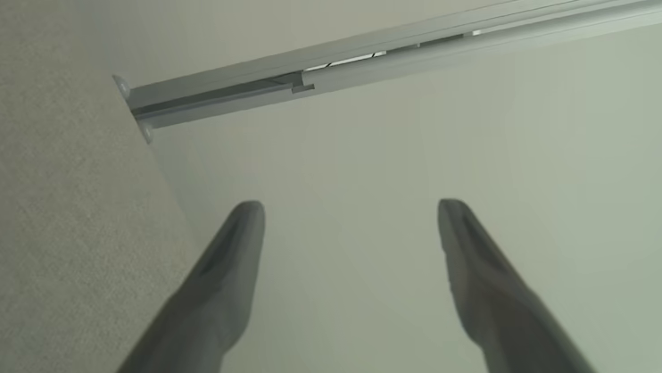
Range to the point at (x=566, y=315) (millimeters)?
938
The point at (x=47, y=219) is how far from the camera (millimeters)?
242
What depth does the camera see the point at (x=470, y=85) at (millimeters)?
675
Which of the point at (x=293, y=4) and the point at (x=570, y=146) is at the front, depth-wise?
point at (x=293, y=4)
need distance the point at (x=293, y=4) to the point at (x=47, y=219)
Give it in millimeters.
457
